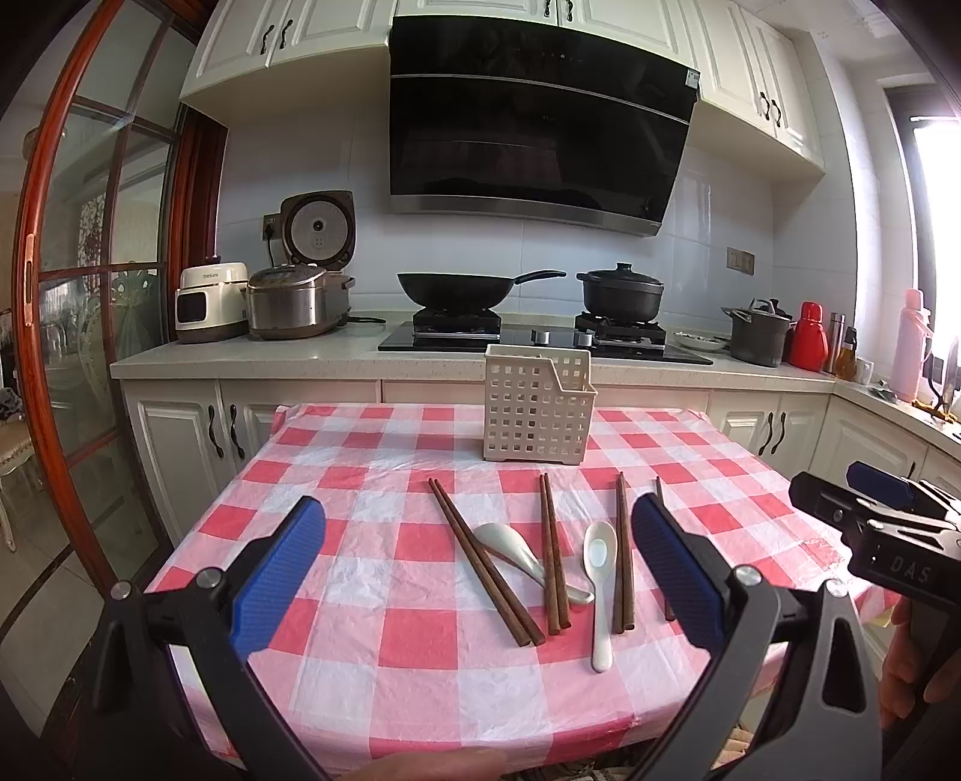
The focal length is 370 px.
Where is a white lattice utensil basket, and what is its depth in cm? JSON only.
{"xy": [539, 394], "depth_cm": 46.8}
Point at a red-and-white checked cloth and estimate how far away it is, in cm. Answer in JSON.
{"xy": [391, 652], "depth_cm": 21.3}
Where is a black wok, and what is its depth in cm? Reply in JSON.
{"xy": [465, 294], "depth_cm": 85.0}
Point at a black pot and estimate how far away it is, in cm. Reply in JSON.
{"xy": [622, 294], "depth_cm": 87.6}
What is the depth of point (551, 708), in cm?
17.2
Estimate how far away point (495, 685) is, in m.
0.19
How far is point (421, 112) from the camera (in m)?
0.80
